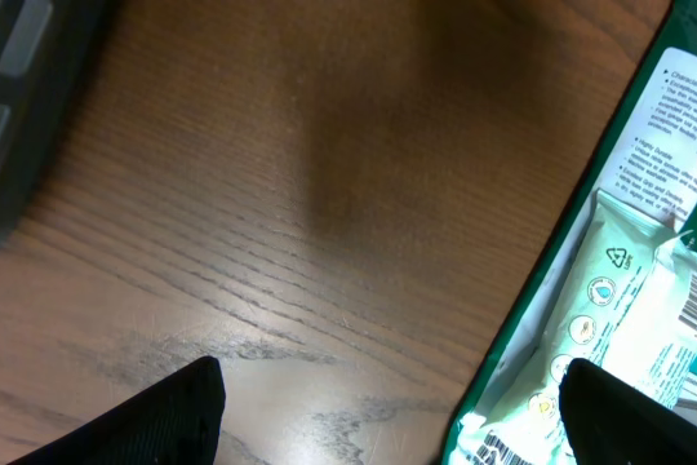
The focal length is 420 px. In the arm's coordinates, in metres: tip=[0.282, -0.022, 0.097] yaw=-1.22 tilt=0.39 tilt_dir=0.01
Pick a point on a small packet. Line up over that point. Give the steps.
Small packet: at (648, 292)
Where the gripper would land: (357, 280)
Error right in the image ≈ 0.128 m
Error up in the image ≈ -0.001 m
Image right, in the arm's axes = (cos(yaw), sin(yaw)) = (cos(-1.22), sin(-1.22)) = (0.344, -0.939)
Image up, in the arm's axes = (-sin(yaw), cos(yaw)) = (0.939, 0.344)
Move = error right * image right + error up * image up = 0.128 * (0.344, -0.939) + (-0.001) * (0.939, 0.344) = (0.043, -0.121) m
Goal = tip + move = (0.282, -0.022) + (0.043, -0.121) = (0.325, -0.143) m
Distance to move = sqrt(0.043^2 + (-0.121)^2) = 0.128 m
Lined up already (within 0.02 m)? 0.128 >= 0.02, so no
